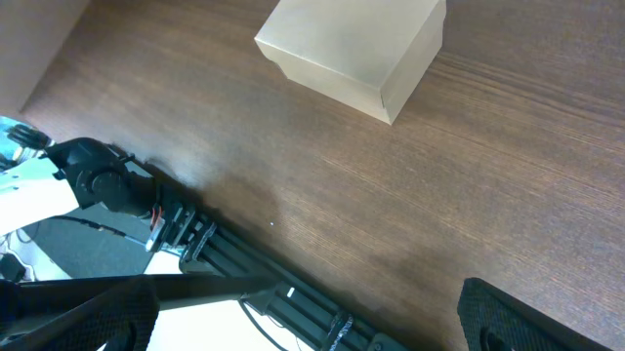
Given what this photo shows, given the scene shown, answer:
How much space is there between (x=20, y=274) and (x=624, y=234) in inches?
36.43

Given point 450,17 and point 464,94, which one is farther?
point 450,17

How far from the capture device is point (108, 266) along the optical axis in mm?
534

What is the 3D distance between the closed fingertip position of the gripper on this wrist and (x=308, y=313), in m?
0.317

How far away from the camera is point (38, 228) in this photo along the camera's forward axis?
625 millimetres

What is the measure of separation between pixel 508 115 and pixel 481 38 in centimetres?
11.7

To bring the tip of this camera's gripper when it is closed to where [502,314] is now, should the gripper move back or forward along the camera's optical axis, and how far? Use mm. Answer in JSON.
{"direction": "back", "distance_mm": 20}

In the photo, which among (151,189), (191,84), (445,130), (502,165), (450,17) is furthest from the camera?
(191,84)

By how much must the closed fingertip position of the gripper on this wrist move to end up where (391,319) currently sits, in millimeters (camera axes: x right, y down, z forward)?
(95, 134, 272)

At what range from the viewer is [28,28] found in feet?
2.450

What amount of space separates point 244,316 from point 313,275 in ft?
0.372

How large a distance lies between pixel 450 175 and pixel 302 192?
19.5cm

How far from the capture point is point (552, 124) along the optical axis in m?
0.363

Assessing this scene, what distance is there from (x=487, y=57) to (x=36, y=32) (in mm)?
976

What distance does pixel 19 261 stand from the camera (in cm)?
61.9

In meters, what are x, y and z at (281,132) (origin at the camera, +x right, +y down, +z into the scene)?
(-0.043, -0.065, 0.490)

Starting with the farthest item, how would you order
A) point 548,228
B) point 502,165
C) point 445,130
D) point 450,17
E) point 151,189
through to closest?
1. point 151,189
2. point 450,17
3. point 445,130
4. point 502,165
5. point 548,228

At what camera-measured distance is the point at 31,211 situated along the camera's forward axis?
0.359m

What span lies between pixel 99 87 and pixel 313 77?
53.6 centimetres

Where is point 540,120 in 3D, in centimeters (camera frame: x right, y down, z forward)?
(27.1, -6.4, 36.9)

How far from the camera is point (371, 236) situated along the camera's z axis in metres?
0.400

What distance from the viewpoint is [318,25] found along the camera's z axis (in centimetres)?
39.0

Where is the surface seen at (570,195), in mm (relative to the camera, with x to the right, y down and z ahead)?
(282, 23, 339)

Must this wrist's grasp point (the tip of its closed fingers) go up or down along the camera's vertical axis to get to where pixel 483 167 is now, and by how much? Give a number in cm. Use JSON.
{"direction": "up", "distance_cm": 4.4}

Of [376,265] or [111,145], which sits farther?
[111,145]

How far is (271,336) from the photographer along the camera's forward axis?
408 millimetres

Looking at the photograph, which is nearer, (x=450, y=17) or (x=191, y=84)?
(x=450, y=17)
